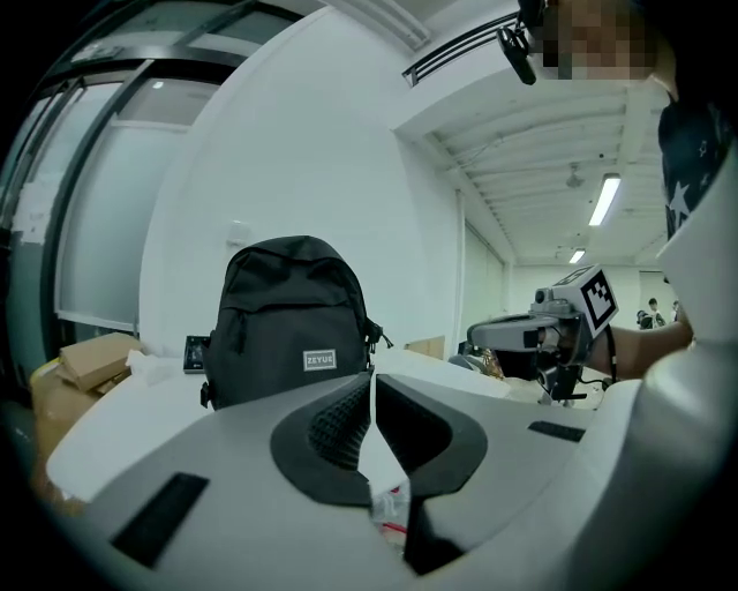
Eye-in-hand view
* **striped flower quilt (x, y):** not in frame
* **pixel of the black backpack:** (288, 313)
